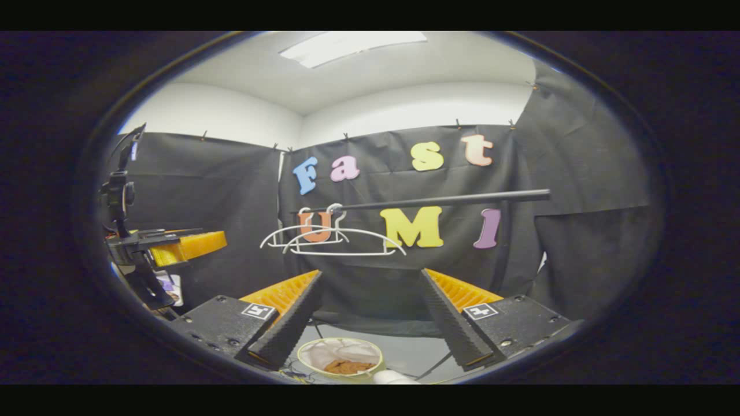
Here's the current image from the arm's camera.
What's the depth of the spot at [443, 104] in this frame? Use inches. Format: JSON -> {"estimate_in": 33.4}
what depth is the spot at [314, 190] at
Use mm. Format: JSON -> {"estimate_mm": 1061}
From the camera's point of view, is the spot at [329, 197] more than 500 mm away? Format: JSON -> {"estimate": true}
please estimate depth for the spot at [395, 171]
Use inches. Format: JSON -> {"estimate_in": 35.9}
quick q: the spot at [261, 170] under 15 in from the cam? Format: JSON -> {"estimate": false}
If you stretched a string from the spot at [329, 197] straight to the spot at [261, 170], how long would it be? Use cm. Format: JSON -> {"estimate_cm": 55.5}
